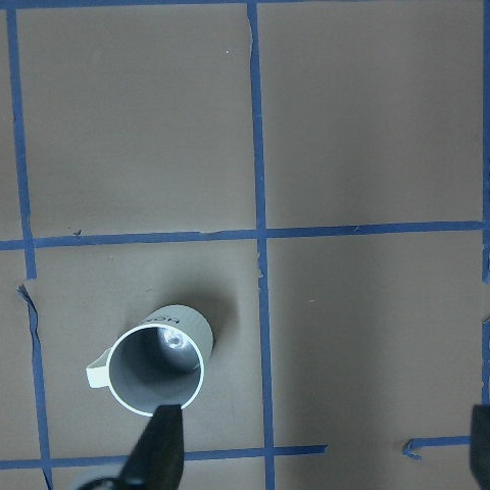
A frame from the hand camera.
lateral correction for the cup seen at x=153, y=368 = Left
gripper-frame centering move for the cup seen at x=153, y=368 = 153 millimeters to the left; 106 millimeters down
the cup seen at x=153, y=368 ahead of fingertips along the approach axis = 322 millimeters
